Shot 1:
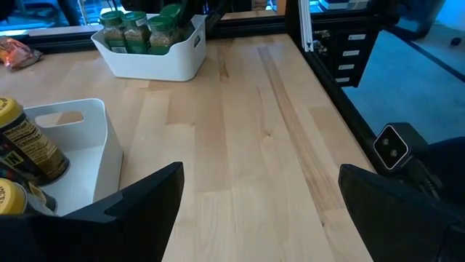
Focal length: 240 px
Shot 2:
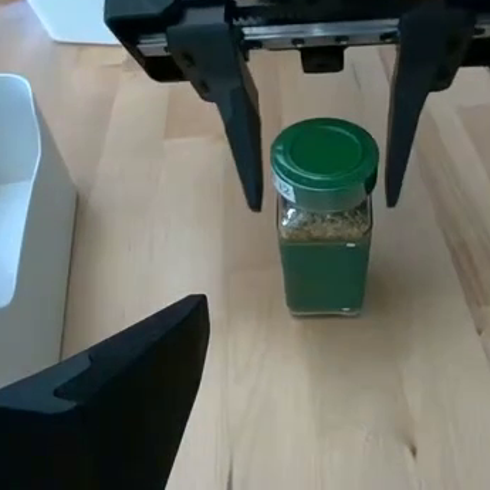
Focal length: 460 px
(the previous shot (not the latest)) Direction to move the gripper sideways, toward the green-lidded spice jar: left.
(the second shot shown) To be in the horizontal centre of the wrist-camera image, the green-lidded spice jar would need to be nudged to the left.
